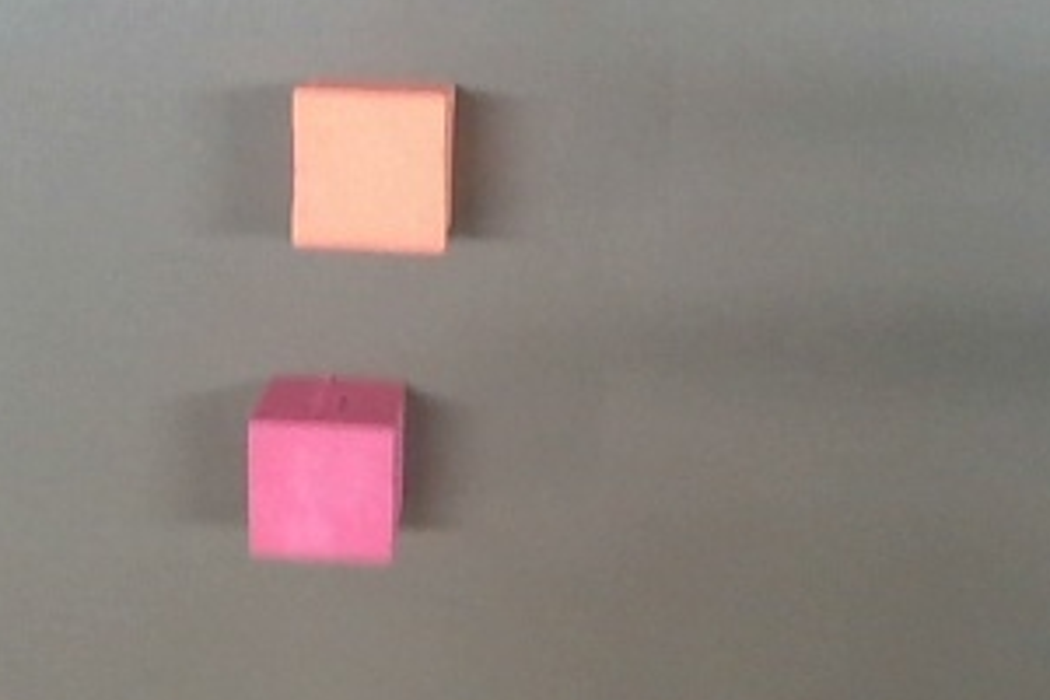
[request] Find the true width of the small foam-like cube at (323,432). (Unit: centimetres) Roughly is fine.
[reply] approx. 6 cm
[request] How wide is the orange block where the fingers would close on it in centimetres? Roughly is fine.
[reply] approx. 6 cm
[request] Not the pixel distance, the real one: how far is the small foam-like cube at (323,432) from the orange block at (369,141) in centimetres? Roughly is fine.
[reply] approx. 12 cm
